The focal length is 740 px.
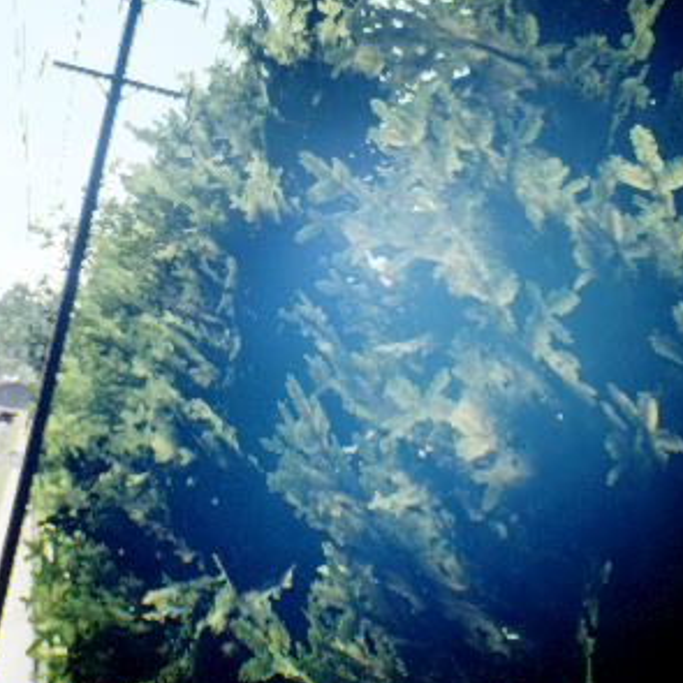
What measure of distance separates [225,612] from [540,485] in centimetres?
477

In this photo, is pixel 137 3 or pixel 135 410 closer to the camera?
pixel 135 410

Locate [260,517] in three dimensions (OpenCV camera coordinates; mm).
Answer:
(-958, 1903, 8902)

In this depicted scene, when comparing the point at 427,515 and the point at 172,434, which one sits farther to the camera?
the point at 172,434

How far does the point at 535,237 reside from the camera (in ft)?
10.9

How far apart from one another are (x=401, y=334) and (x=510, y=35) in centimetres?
170

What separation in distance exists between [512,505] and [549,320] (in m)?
1.36

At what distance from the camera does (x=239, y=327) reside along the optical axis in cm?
842

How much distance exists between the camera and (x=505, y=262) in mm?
3156

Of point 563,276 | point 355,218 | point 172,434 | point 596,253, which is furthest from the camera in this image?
point 172,434

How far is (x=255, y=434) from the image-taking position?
806 cm

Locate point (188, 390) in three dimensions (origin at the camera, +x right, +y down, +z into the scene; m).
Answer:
(-1.82, 0.52, 8.87)

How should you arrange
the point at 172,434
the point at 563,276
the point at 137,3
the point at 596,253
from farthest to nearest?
the point at 137,3 > the point at 172,434 > the point at 563,276 > the point at 596,253

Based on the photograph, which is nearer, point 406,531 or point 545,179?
point 545,179

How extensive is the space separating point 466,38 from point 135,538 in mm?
7941

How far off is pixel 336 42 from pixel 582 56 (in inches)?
260

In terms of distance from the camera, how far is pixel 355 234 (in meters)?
3.49

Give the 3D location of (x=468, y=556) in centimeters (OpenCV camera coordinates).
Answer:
(51, 85, 338)

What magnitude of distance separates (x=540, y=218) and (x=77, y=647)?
21.6ft

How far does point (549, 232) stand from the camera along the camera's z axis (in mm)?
2977

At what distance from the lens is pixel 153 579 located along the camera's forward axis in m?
9.63

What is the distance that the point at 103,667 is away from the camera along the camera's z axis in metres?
7.60

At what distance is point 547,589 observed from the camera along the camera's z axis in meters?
3.27
